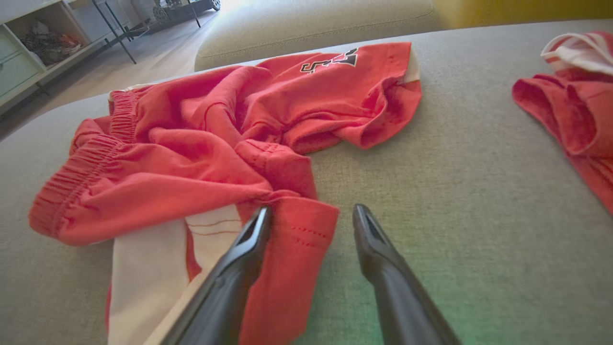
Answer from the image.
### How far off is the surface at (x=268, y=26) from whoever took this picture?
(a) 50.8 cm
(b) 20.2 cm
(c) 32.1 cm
a

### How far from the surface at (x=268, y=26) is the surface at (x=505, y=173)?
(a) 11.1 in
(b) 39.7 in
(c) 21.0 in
c

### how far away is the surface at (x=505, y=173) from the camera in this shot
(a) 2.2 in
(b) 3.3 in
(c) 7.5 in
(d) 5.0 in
d

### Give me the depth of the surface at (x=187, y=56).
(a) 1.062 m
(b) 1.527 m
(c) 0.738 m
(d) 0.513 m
b

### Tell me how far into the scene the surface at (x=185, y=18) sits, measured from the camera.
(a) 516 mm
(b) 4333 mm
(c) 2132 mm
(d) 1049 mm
c

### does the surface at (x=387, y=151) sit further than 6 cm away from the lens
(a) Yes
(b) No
a

